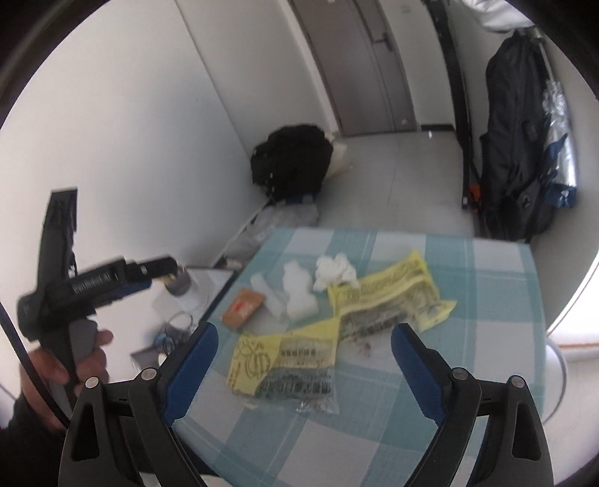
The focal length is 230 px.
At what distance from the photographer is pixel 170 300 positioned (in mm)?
864

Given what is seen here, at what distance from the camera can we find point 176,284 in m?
0.763

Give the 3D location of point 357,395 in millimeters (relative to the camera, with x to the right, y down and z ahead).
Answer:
(50, 129, 191)

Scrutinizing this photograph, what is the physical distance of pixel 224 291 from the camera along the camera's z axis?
0.729 metres

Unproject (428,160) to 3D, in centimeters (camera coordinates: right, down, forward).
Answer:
(86.4, -70.4, 134.2)

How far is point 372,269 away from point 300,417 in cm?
19.9

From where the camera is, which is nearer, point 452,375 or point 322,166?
point 452,375

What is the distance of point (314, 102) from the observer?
189.2 centimetres

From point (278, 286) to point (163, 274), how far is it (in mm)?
177

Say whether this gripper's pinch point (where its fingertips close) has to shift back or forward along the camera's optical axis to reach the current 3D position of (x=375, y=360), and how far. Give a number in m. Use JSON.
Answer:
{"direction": "forward", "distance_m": 0.081}

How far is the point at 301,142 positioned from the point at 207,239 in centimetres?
68.3

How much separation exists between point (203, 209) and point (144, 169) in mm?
363

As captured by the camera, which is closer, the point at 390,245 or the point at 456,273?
the point at 456,273

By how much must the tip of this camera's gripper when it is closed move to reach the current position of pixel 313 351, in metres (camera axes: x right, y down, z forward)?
(0.008, 0.058, 0.098)

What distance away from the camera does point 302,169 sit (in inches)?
41.83

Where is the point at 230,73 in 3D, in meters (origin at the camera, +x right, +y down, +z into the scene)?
(-0.452, -1.121, 0.995)

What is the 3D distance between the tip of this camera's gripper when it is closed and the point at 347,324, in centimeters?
12.6

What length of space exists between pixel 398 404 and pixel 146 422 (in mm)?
202

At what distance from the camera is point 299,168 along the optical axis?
1058mm

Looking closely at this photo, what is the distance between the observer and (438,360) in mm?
72

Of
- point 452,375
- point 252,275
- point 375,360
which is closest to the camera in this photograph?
point 452,375

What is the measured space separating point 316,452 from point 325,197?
132.0 centimetres

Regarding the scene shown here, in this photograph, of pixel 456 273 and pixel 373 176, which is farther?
pixel 373 176

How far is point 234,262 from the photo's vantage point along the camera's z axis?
0.921 metres

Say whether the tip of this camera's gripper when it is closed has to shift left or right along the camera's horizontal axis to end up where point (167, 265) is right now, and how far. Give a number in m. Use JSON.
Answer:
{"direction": "left", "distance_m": 0.128}

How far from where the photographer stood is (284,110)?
150.2cm

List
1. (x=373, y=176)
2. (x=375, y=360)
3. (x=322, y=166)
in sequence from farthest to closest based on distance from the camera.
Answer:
1. (x=373, y=176)
2. (x=322, y=166)
3. (x=375, y=360)
